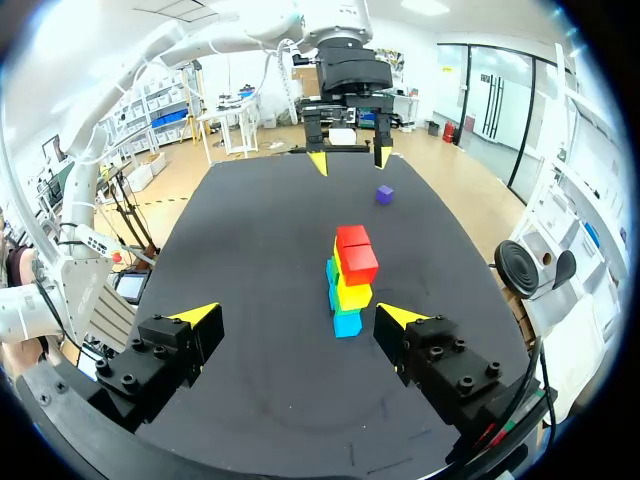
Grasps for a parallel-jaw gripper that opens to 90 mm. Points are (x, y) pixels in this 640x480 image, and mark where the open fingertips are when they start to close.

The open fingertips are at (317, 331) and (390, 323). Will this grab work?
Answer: No

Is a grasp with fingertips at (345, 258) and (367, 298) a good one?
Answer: No

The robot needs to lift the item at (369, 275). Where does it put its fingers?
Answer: [[329, 273], [377, 271]]

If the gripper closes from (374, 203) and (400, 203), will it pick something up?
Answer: No

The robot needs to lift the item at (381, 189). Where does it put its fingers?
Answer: [[372, 194], [395, 200]]

